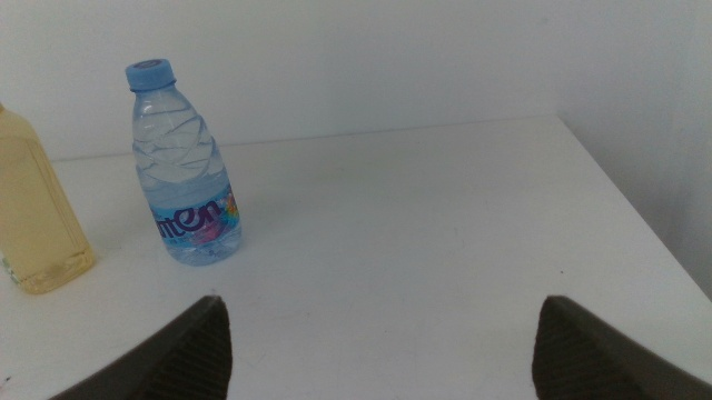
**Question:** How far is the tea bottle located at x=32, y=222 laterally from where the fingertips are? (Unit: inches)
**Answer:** left: 10.2 inches

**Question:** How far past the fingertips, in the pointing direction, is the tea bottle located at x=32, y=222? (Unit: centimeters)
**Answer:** 26.1 centimeters

